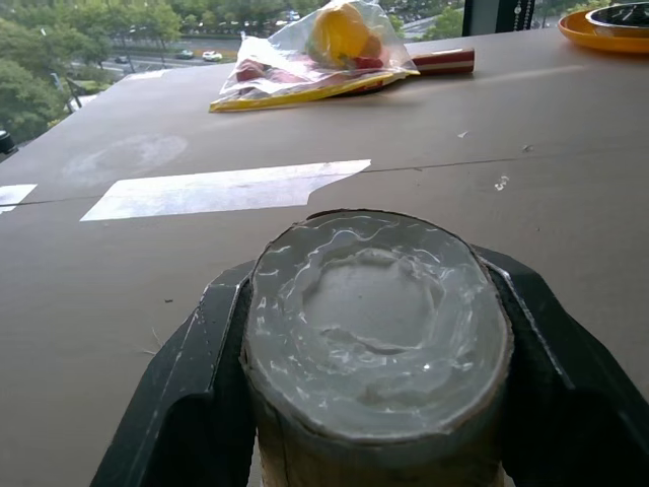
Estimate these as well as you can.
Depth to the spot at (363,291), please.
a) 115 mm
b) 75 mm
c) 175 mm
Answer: b
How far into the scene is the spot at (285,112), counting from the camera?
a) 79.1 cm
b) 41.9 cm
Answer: b
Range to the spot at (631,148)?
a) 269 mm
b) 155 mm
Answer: a
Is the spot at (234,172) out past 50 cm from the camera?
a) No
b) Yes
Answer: a
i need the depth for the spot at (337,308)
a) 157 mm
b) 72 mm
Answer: b
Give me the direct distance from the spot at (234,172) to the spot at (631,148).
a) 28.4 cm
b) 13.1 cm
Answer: a
